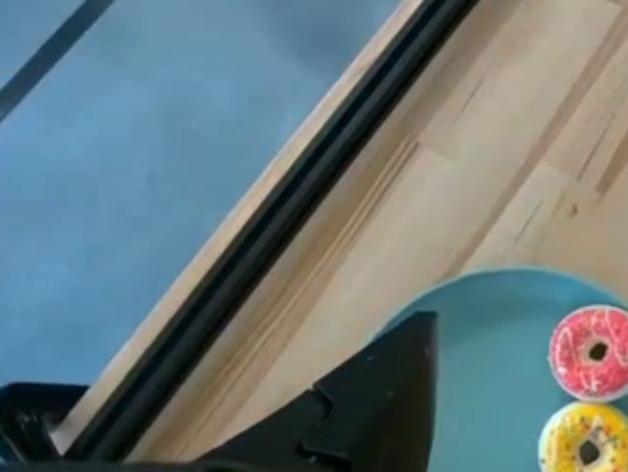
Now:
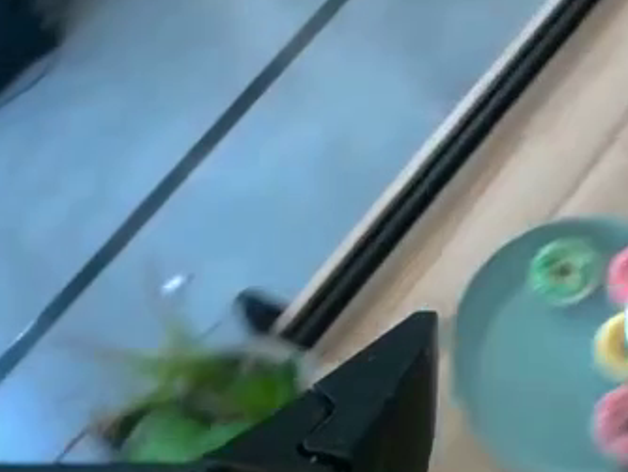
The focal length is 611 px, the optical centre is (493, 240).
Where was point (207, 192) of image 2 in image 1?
[9, 163]
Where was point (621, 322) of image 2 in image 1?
[573, 423]
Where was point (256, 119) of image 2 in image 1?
[71, 71]
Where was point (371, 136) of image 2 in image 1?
[220, 95]
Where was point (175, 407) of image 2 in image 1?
out of view
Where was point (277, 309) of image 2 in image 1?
[57, 410]
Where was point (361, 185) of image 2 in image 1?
[211, 154]
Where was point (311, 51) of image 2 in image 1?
out of view
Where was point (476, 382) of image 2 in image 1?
out of view
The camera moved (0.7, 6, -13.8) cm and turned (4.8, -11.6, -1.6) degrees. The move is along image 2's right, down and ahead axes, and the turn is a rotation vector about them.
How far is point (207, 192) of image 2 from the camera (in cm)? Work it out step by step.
In image 1: (9, 163)
Lens distortion: too large to triangulate
Estimated depth ≈ 177.3 cm
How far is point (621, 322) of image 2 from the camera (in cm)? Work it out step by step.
In image 1: (573, 423)
Lens distortion: small
Corrected for the turn = (573, 423) rotated by (-4.8, 11.6, 1.6) degrees = (702, 495)
Shift in y = 495 − 322 = 173 px
Pixels from centre = 495 − 240 = 255 px
Depth = (focal length × move down − pixels from centre × move ahead) / shift = (611 × 6 − 255 × (-13.8)) / 173 = (3666 − (-3519)) / 173 = 7185 / 173 = 41.5 cm
